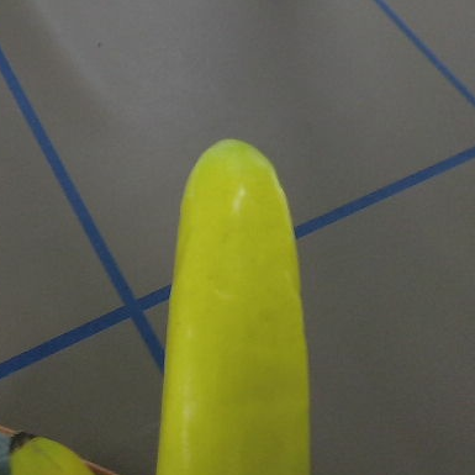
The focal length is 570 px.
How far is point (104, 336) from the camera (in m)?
0.41
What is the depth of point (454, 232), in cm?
46.1
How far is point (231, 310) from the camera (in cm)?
13.3
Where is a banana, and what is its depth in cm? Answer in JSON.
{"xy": [235, 427], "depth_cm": 12.2}
